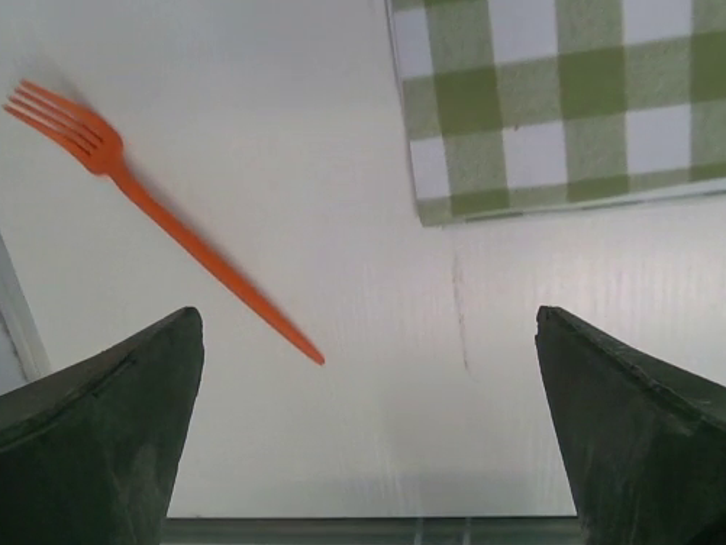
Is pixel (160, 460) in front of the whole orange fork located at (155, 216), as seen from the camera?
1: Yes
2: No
1

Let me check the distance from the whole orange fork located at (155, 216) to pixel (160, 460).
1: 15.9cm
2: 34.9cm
1

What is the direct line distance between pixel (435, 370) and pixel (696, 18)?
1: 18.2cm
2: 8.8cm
1

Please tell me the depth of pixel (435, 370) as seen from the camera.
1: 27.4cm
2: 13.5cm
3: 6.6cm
1

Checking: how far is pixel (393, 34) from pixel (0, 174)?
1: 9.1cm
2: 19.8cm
2

